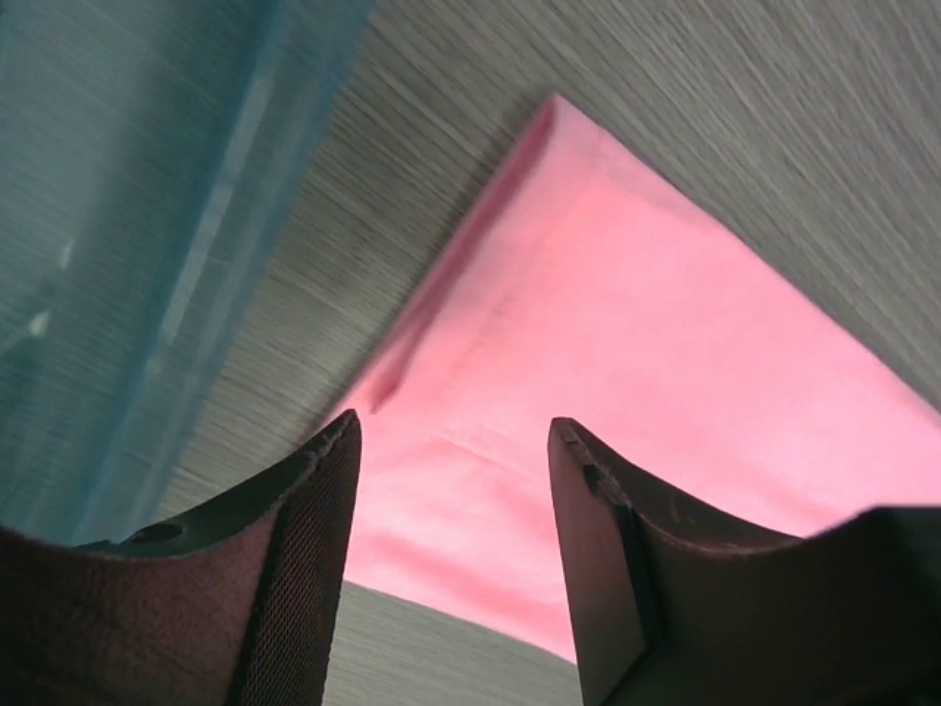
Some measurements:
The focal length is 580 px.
(1) To be centred horizontally in the shot, must the translucent blue bin near (165, 121) move to the right or to the left?
Solution: right
(2) Which horizontal direction does the translucent blue bin near (165, 121) take toward the pink cloth near (585, 297) in this image, right or left?
Solution: right
(3) From what you can see on screen, is the translucent blue bin near (165, 121) up or down from the pink cloth near (585, 297)?
Solution: up
